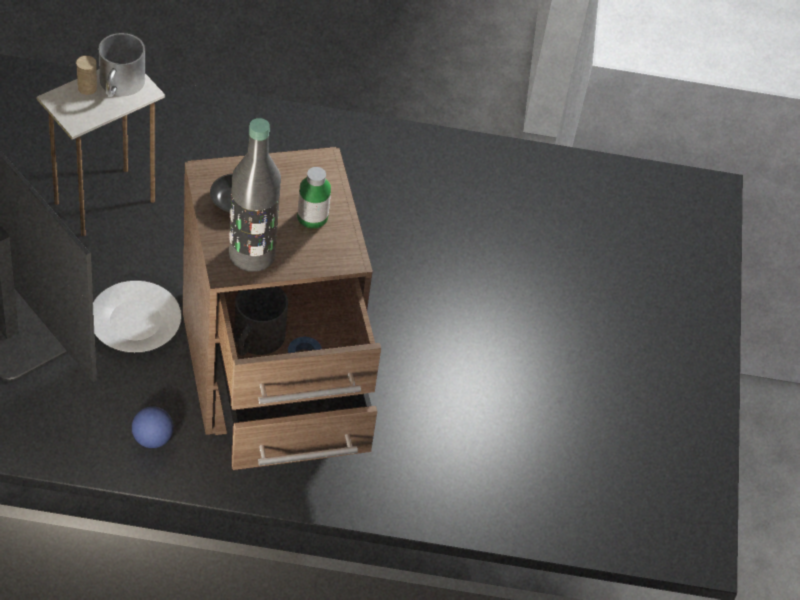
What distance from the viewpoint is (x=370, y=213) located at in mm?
3654

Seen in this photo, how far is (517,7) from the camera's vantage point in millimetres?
5235

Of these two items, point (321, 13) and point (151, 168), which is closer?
point (151, 168)

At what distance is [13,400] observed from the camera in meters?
3.294

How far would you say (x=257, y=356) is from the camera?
3058mm

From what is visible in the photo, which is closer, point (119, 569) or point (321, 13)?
point (119, 569)

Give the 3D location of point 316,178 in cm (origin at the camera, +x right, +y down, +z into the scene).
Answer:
(-13.5, -19.7, 299.8)

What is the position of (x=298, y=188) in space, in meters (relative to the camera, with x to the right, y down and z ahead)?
(-0.171, -0.188, 3.123)

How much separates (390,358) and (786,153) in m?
1.039

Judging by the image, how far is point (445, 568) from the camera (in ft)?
13.354

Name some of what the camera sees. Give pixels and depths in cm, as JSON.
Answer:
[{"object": "mug", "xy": [122, 64], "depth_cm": 332.0}, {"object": "bottle", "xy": [314, 199], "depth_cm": 301.4}]

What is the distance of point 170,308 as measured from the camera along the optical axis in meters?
3.442

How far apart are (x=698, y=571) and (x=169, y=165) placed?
1.310 m

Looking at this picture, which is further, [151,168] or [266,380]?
[151,168]

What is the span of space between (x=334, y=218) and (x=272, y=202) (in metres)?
0.223

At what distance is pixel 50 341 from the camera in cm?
337.0

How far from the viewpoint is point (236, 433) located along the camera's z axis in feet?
9.820

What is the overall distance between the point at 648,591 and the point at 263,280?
4.914 feet
